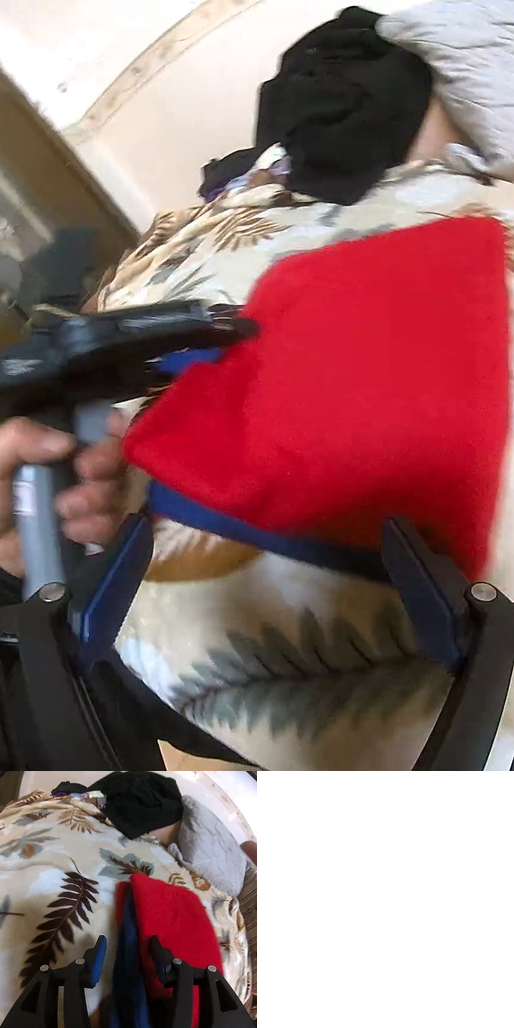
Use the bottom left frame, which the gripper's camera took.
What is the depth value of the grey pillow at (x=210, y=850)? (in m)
Looks like 0.374 metres.

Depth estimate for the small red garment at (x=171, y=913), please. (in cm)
I'd estimate 16.9 centimetres.

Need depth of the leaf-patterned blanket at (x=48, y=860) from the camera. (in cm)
It's 15.8 centimetres away.

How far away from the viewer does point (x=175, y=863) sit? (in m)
About 0.385 metres.

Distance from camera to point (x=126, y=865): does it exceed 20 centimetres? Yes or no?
Yes.

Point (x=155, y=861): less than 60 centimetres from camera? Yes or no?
Yes.

